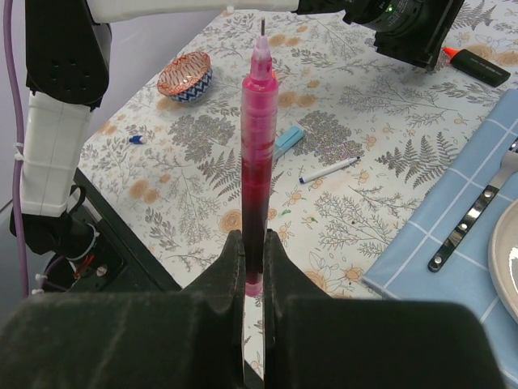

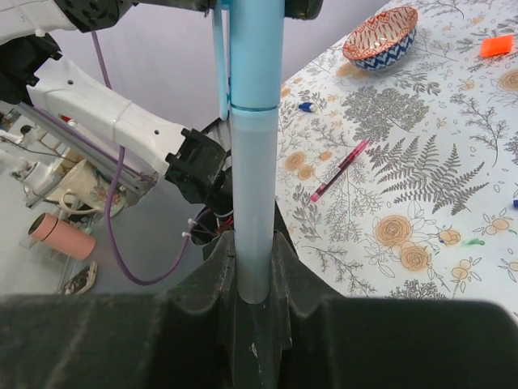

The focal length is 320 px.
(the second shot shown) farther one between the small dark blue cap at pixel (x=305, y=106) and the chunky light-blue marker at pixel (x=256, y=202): the small dark blue cap
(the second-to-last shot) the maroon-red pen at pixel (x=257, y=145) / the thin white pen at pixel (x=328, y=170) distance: 35.9 cm
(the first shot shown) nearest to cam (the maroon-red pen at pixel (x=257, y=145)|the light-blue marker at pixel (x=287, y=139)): the maroon-red pen
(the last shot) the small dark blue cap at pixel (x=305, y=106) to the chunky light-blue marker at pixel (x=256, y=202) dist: 51.2 cm
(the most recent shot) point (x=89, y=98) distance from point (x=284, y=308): 42.9 cm
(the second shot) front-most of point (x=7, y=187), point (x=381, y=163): point (x=381, y=163)
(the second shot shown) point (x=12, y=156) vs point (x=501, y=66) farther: point (x=12, y=156)
